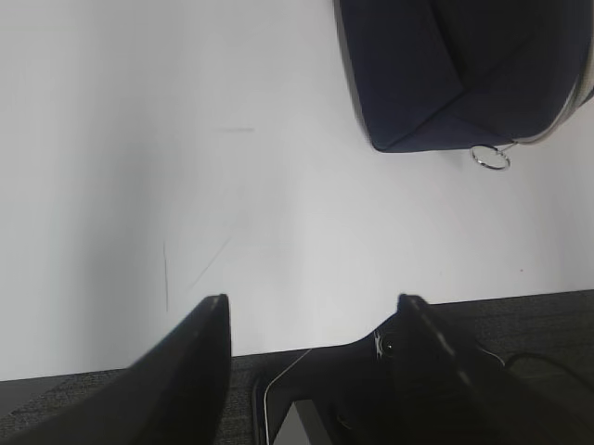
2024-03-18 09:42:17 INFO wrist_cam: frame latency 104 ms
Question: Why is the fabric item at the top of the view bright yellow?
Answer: It isn't bright yellow; the fabric item is dark navy.

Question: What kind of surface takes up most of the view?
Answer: A plain white tabletop

Question: How far away does the point at (445, 75) sit from the point where this was shot, in centimeters? A rough figure will do.
Answer: 28 cm or so.

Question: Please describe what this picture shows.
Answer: A dark navy fabric item with a small metal ring beside it rests near the far edge of a white table, with dark gripper fingers at the bottom of the view and a dark floor below.

Question: What's the difference between how far point (303, 209) is and how far point (454, 130) is from the camera, in centimeters? A rough figure will do.
Answer: Point (303, 209) sits 6 cm further back.

Question: Let me know the depth of point (448, 289). Give it in centimeters. A rough figure will do.
Answer: Somewhere near 38 cm.

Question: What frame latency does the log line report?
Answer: The log line reports a frame latency of 104 ms.

